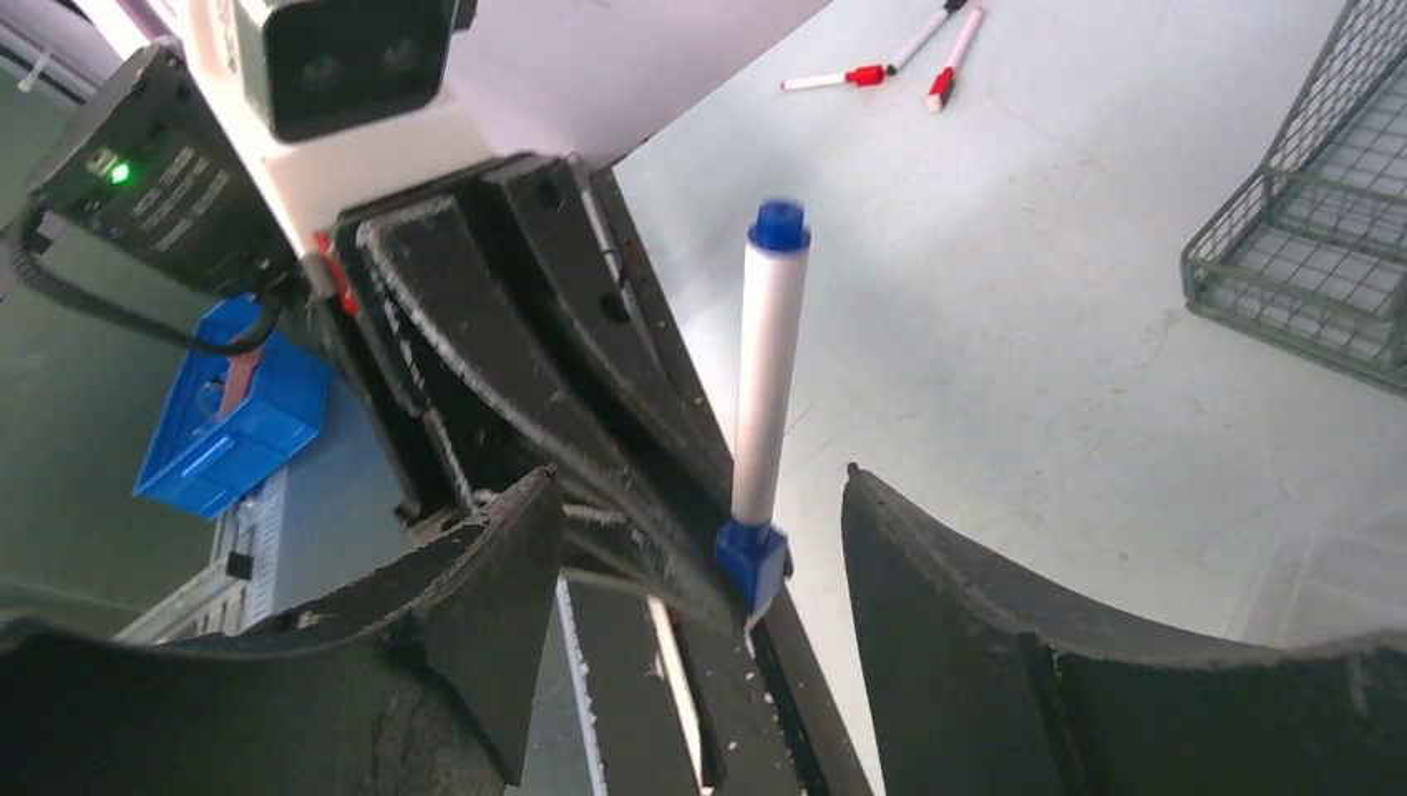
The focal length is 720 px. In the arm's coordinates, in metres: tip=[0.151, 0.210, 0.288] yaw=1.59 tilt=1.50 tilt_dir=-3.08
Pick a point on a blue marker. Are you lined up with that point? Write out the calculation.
Blue marker: at (749, 551)
Spot straight below the gripper: (987, 708)
Error right in the image ≈ 0.001 m
Error up in the image ≈ -0.010 m (measured parallel to the ground, though from here the point appears above the landing spot)
Image right, in the arm's axes = (cos(yaw), sin(yaw)) = (cos(1.59), sin(1.59)) = (-0.019, 1.000)
Image up, in the arm's axes = (-sin(yaw), cos(yaw)) = (-1.000, -0.019)
Move = error right × image right + error up × image up = 0.001 × (-0.019, 1.000) + (-0.010) × (-1.000, -0.019) = (0.010, 0.001) m
New position = tip + move = (0.151, 0.210) + (0.010, 0.001) = (0.161, 0.211) m
Length of the move = √(0.010² + 0.001²) = 0.010 m
Lined up (within 0.02 m)? 0.010 < 0.02, so yes
